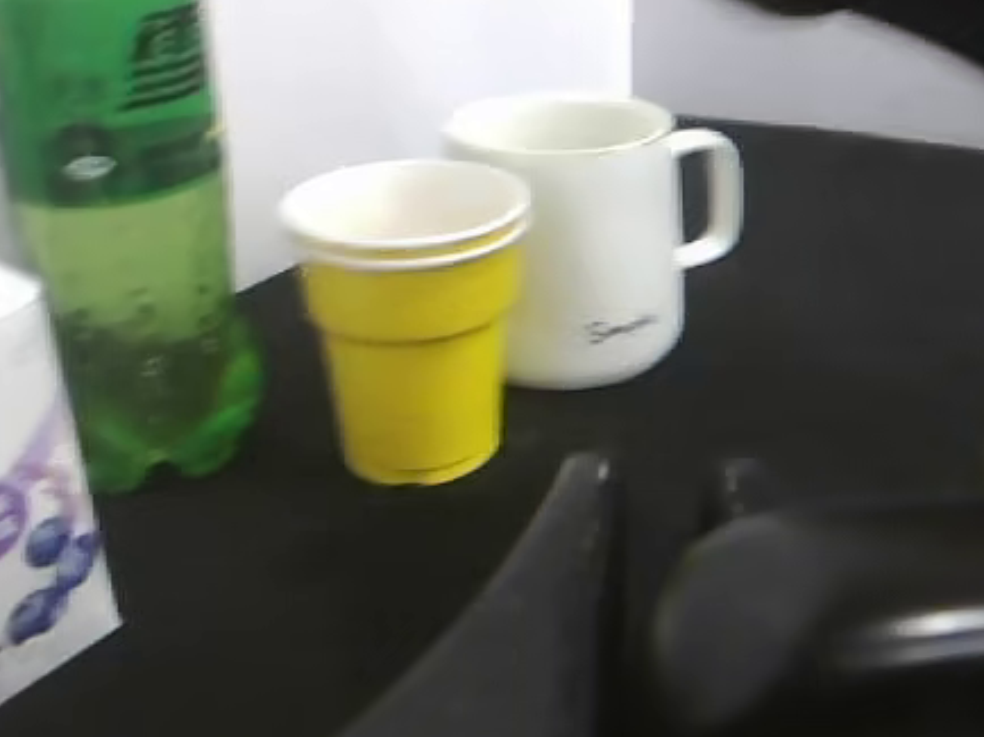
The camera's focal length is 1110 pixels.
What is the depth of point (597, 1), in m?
0.728
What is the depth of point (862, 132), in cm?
70.6
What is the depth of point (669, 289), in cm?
42.0
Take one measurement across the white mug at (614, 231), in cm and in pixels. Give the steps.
Real size ≈ 11.5 cm
Opposite edges: (576, 96), (652, 367)
Size in pixels = √((652 - 576)² + (367 - 96)²) = 281 px
